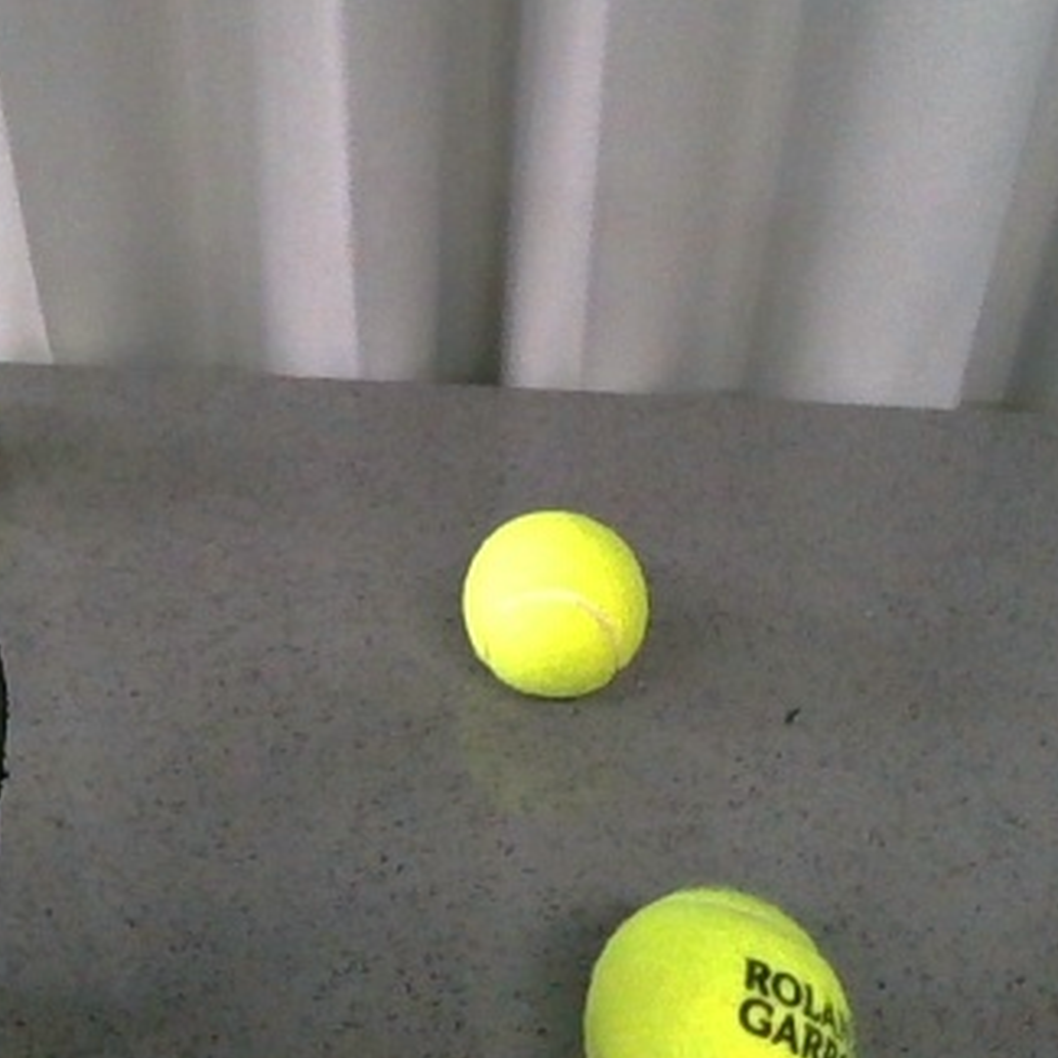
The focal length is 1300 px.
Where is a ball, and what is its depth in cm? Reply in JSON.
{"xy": [558, 587], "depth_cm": 45.5}
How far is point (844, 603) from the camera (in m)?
0.537
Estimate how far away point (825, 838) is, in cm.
43.0
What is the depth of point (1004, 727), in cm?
47.8
